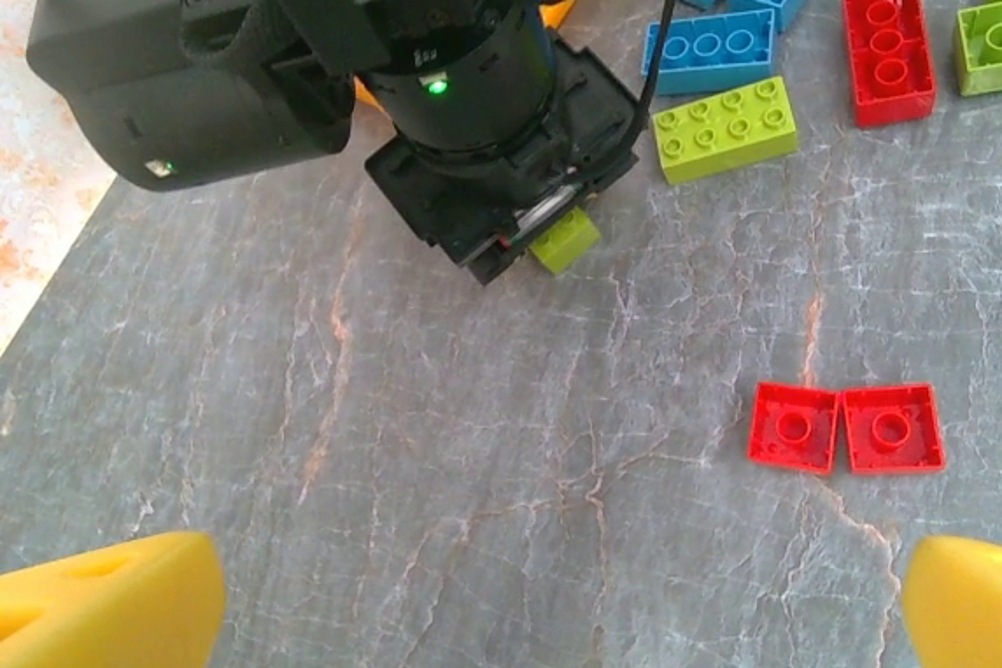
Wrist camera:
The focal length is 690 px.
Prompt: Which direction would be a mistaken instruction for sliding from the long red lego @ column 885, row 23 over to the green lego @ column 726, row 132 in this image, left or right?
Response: right

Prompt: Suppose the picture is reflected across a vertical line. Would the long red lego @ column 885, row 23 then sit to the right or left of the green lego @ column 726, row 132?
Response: left

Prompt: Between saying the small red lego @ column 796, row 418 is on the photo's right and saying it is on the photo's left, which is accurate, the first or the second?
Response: the first

